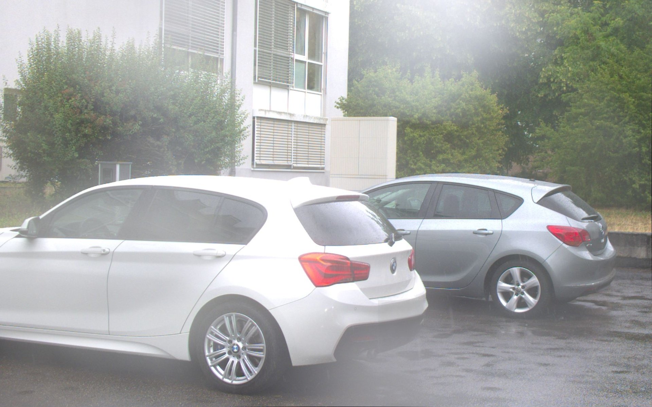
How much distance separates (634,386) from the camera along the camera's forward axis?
28.3ft

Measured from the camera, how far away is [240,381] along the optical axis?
7.70 metres

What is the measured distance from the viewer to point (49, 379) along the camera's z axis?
27.1 feet

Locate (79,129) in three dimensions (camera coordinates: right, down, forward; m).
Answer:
(-3.16, -0.90, 15.11)

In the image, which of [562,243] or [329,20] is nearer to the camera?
[562,243]

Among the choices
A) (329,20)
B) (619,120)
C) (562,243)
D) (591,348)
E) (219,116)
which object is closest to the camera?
(591,348)

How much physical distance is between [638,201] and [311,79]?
9.86m

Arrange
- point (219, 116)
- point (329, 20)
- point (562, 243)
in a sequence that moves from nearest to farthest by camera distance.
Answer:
point (562, 243)
point (219, 116)
point (329, 20)

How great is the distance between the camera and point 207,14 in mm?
27484

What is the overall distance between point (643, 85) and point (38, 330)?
19110 millimetres

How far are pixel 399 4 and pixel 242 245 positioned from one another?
1380 inches

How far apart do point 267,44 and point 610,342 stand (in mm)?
18586

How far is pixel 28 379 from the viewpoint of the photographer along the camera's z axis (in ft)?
27.4

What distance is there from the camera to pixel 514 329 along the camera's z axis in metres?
11.9

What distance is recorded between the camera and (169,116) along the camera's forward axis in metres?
15.7

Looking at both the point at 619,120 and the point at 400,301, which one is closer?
the point at 400,301

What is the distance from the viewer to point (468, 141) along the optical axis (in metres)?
27.6

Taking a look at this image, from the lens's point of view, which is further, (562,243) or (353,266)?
(562,243)

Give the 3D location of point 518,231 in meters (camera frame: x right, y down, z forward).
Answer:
(2.05, 0.33, 12.25)

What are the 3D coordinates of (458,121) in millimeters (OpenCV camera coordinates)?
(3177, -1806, 27333)

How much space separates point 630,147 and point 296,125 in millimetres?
8754

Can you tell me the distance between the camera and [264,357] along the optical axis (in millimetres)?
7662

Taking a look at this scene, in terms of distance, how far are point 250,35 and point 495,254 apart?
1658cm
